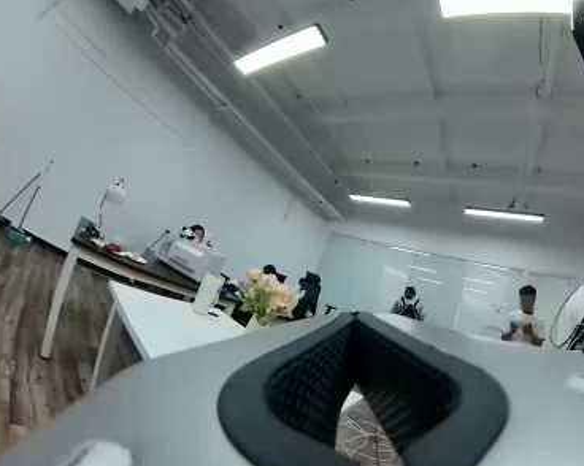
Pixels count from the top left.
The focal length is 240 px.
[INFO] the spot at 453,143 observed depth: 3.05 m
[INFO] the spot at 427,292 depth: 4.18 m
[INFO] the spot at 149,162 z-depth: 3.10 m
